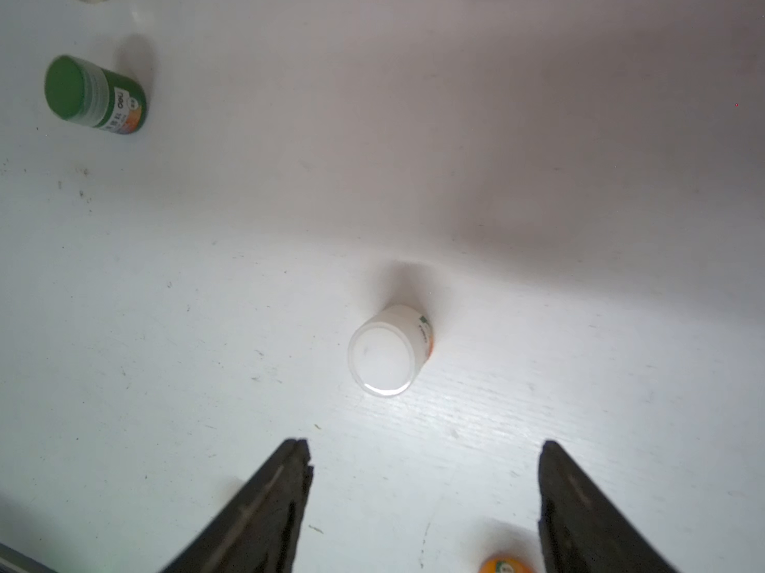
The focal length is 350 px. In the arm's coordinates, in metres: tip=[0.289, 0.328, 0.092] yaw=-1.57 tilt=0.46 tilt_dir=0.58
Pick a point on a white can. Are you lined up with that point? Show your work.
White can: pixel (391, 346)
Spot straight below the gripper: (459, 351)
Gap right in the image ≈ -0.026 m
Gap up in the image ≈ 0.010 m
Image right, in the arm's axes = (cos(yaw), sin(yaw)) = (cos(-1.57), sin(-1.57)) = (0.001, -1.000)
Image up, in the arm's axes = (-sin(yaw), cos(yaw)) = (1.000, 0.001)
Move = gap right × image right + gap up × image up = -0.026 × (0.001, -1.000) + 0.010 × (1.000, 0.001) = (0.010, 0.026) m
New position = tip + move = (0.289, 0.328) + (0.010, 0.026) = (0.299, 0.354) m
Length of the move = √(0.010² + 0.026²) = 0.028 m
Lined up (within 0.02 m)? 0.028 ≥ 0.02, so no
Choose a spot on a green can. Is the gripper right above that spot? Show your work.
Green can: pixel (94, 96)
Spot straight below the gripper: (459, 351)
Gap right in the image ≈ -0.202 m
Gap up in the image ≈ 0.125 m
Image right, in the arm's axes = (cos(yaw), sin(yaw)) = (cos(-1.57), sin(-1.57)) = (0.001, -1.000)
Image up, in the arm's axes = (-sin(yaw), cos(yaw)) = (1.000, 0.001)
Move = gap right × image right + gap up × image up = -0.202 × (0.001, -1.000) + 0.125 × (1.000, 0.001) = (0.125, 0.202) m
New position = tip + move = (0.289, 0.328) + (0.125, 0.202) = (0.414, 0.530) m
Length of the move = √(0.125² + 0.202²) = 0.238 m
Lined up (within 0.02 m)? 0.238 ≥ 0.02, so no
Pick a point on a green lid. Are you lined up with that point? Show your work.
Green lid: pixel (63, 77)
Spot straight below the gripper: (459, 351)
Gap right in the image ≈ -0.215 m
Gap up in the image ≈ 0.134 m
Image right, in the arm's axes = (cos(yaw), sin(yaw)) = (cos(-1.57), sin(-1.57)) = (0.001, -1.000)
Image up, in the arm's axes = (-sin(yaw), cos(yaw)) = (1.000, 0.001)
Move = gap right × image right + gap up × image up = -0.215 × (0.001, -1.000) + 0.134 × (1.000, 0.001) = (0.134, 0.215) m
New position = tip + move = (0.289, 0.328) + (0.134, 0.215) = (0.423, 0.543) m
Length of the move = √(0.134² + 0.215²) = 0.253 m
Lined up (within 0.02 m)? 0.253 ≥ 0.02, so no
